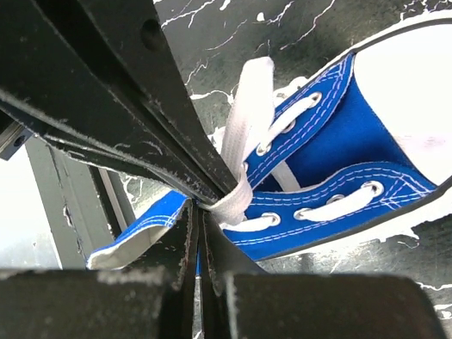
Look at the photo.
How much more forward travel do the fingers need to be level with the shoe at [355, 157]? approximately 0.9 in
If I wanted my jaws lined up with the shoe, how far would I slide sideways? 2.8 in right
